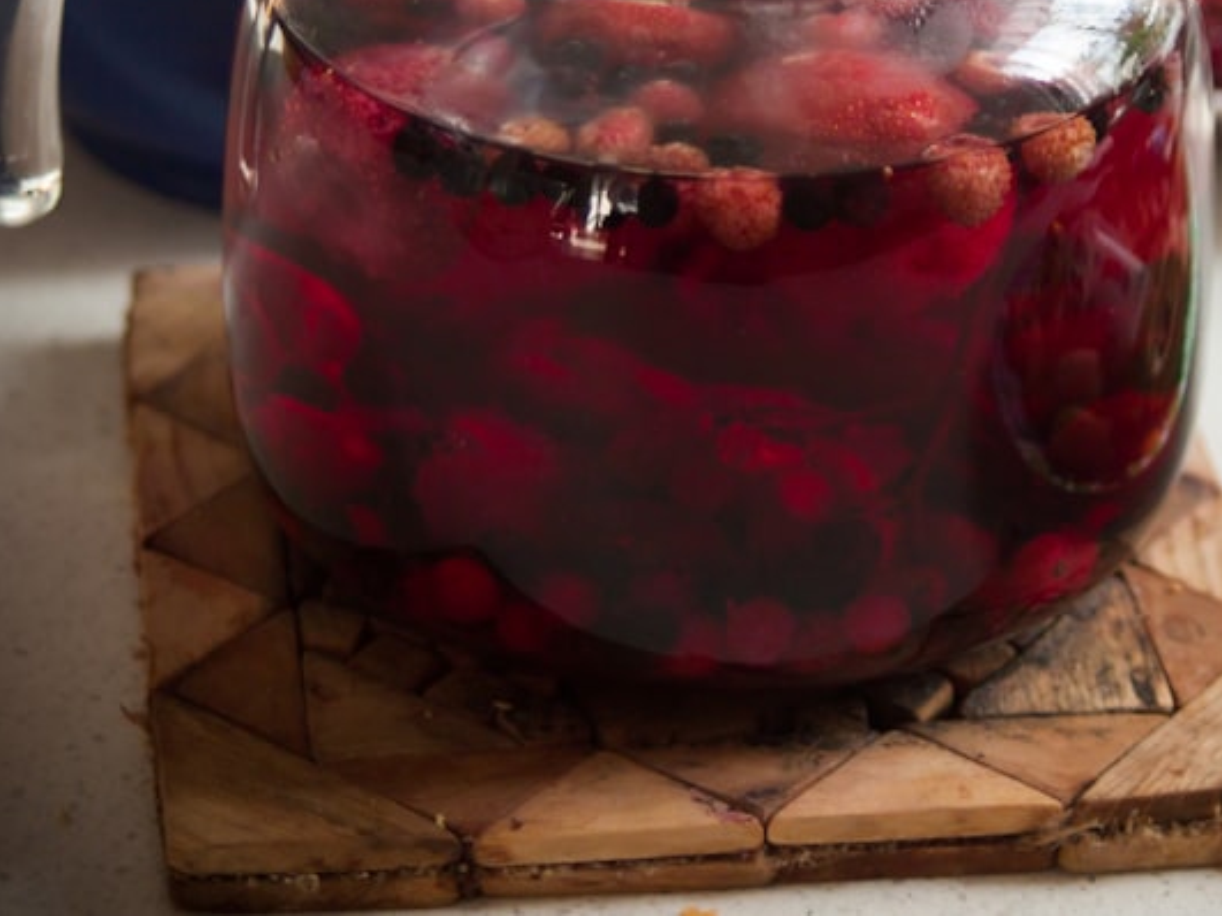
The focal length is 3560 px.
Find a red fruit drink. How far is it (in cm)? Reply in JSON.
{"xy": [703, 302], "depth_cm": 45.1}
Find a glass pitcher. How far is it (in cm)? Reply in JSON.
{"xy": [675, 74], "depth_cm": 45.5}
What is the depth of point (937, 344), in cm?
46.0
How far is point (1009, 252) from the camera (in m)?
0.46
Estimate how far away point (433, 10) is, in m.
0.47
